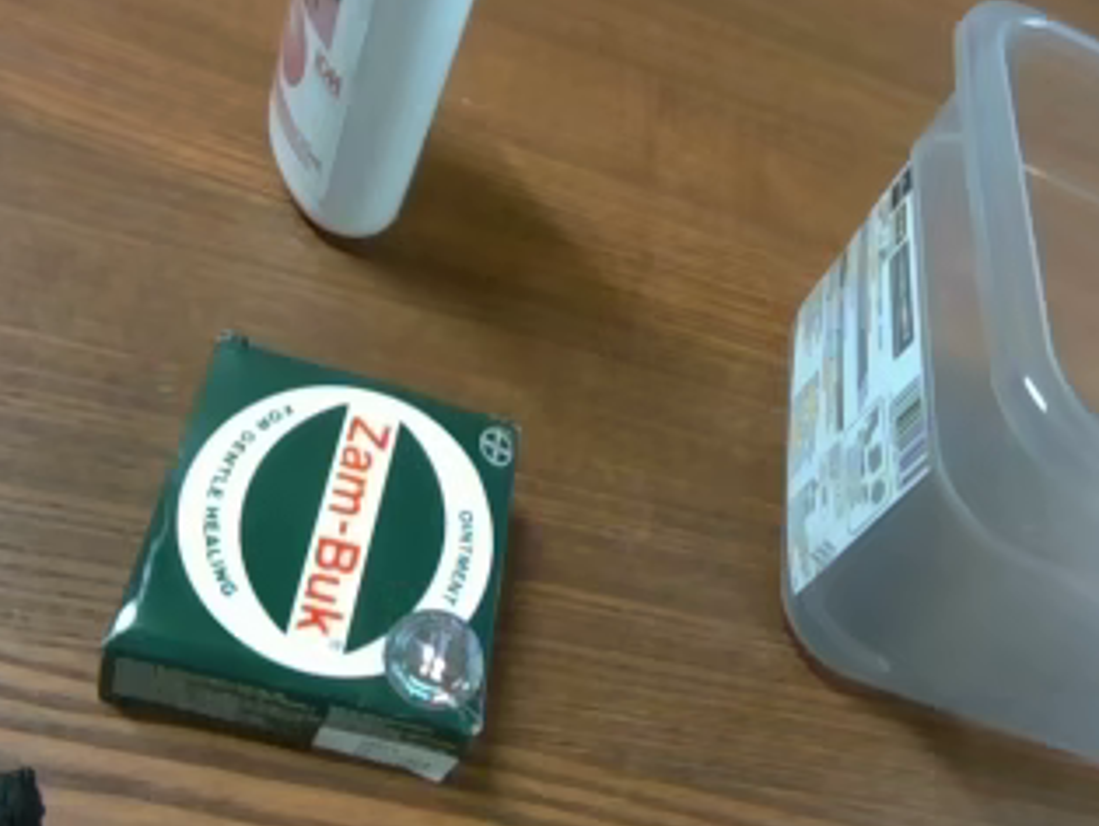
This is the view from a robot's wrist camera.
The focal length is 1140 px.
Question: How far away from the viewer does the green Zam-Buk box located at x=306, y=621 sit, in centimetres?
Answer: 19cm or so.

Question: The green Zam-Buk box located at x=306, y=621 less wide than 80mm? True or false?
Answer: true

